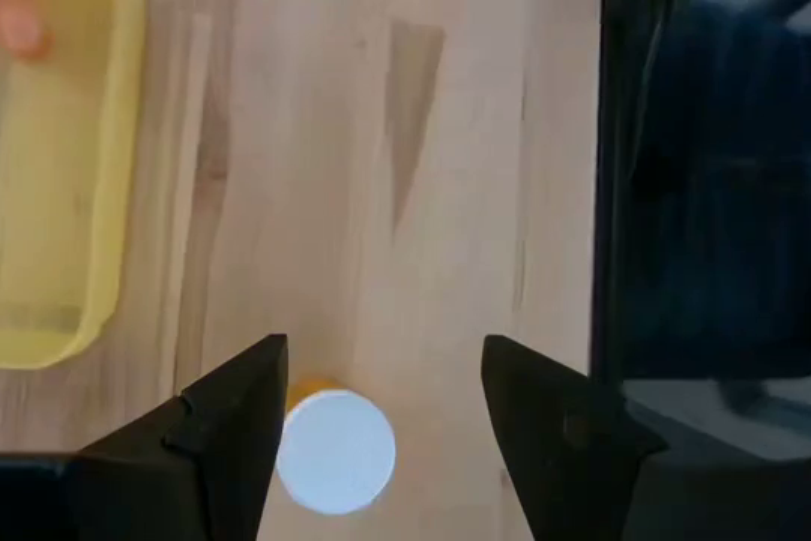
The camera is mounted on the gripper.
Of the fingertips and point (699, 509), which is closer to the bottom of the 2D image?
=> point (699, 509)
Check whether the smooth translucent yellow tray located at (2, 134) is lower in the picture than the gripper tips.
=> no
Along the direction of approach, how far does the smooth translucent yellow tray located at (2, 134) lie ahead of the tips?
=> 13.4 centimeters
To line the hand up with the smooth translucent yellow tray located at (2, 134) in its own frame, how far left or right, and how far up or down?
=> 17.2 centimeters to the left; 4.0 centimeters up
